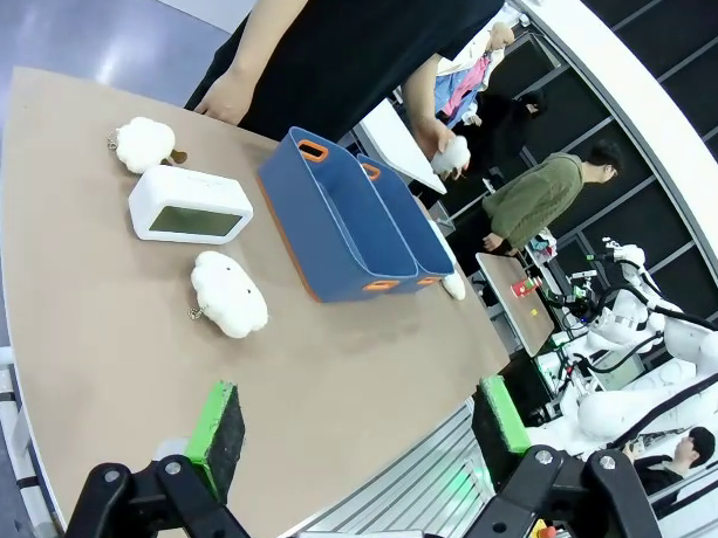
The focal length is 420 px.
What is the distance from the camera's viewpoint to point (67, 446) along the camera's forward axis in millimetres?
245

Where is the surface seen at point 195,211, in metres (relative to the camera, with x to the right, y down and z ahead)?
(-0.171, -0.061, 0.419)

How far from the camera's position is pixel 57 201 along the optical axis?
347mm

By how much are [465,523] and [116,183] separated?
0.914 m

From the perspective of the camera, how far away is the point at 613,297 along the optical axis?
1092 mm

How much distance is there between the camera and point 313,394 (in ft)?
1.614

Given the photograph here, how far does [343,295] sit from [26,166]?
0.445 meters

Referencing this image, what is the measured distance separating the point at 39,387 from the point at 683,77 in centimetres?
500.2

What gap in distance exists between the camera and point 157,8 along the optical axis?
237.9 centimetres

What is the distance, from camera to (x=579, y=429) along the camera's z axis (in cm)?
88.8

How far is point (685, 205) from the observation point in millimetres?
3340

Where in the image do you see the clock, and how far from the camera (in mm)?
[189, 207], 410 mm

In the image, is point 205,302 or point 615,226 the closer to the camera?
point 205,302

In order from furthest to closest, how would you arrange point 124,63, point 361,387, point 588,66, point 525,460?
point 588,66
point 124,63
point 361,387
point 525,460

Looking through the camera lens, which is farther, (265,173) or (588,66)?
(588,66)

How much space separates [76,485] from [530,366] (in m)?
2.045

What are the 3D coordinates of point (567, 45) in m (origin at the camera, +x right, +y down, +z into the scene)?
(2.199, -2.383, 3.686)

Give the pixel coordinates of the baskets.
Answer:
(336, 219)

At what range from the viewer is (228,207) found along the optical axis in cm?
45.2
